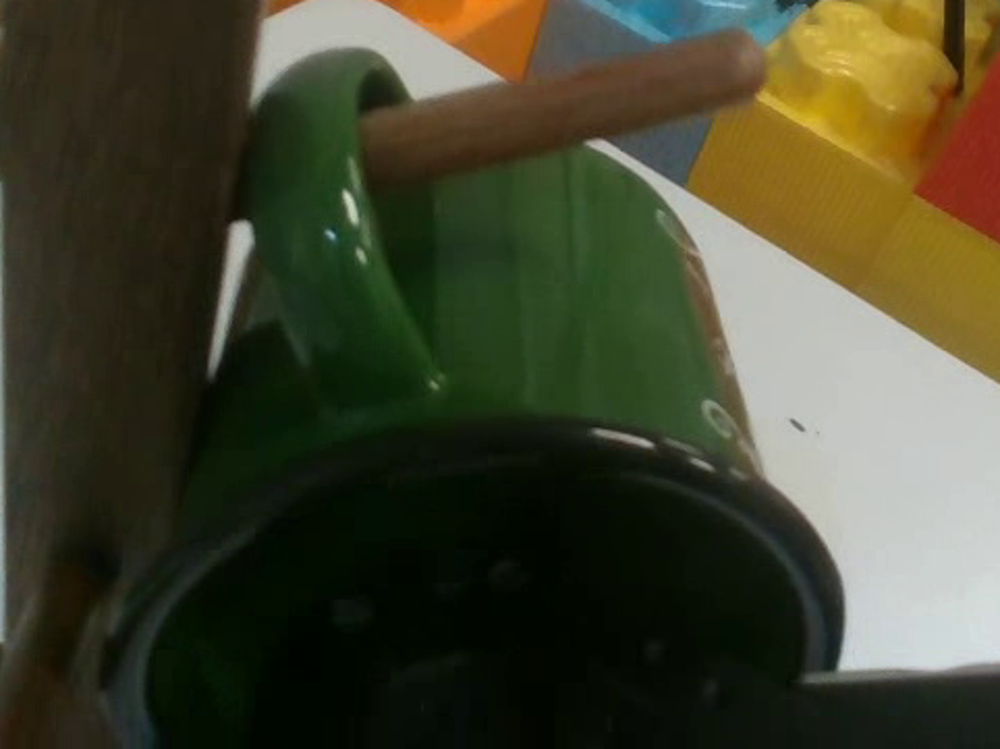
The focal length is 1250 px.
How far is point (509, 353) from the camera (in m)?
0.15
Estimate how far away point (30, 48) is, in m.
0.12
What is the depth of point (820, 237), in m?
0.92
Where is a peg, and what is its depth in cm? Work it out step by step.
Position in the image: (561, 111)
Opposite edges: (365, 154), (765, 62)
Size in pixels = sqrt((765 - 365)**2 + (154 - 62)**2) = 410 px
Real size ~ 4.6 cm
Distance from the camera = focal length * real size / size in pixels = 1250 * 4.6 / 410 = 14.0 cm
